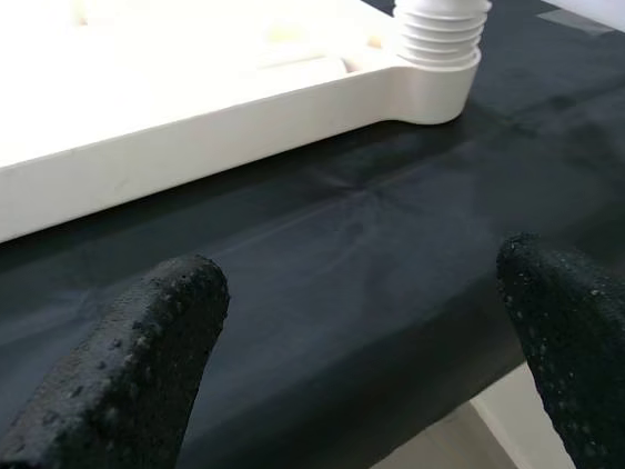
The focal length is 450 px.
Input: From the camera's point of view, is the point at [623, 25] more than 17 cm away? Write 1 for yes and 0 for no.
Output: 1
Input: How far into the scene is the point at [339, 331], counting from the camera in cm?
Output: 18.5 cm
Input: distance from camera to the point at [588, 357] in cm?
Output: 7.0 cm
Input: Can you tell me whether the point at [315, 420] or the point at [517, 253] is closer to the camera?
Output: The point at [517, 253]
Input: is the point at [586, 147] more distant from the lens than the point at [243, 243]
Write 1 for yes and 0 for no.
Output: 1
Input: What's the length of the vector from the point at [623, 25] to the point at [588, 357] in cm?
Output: 47.8 cm
